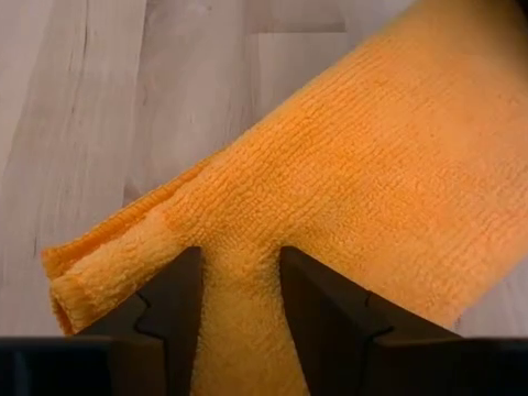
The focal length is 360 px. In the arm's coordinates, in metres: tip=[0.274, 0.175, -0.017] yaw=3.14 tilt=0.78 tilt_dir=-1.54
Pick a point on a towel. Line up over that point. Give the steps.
Towel: at (237, 288)
Where the gripper would land: (247, 261)
Error right in the picture ≈ -0.003 m
Error up in the picture ≈ -0.009 m
Picture right, in the arm's axes = (cos(yaw), sin(yaw)) = (cos(3.14), sin(3.14)) = (-1.000, 0.002)
Picture up, in the arm's axes = (-sin(yaw), cos(yaw)) = (-0.002, -1.000)
Move = error right * picture right + error up * picture up = -0.003 * (-1.000, 0.002) + (-0.009) * (-0.002, -1.000) = (0.003, 0.009) m
Goal = tip + move = (0.274, 0.175) + (0.003, 0.009) = (0.277, 0.184) m
Distance to move = sqrt(0.003^2 + 0.009^2) = 0.009 m
Lined up before moving (within 0.02 m)? 0.009 < 0.02, so yes
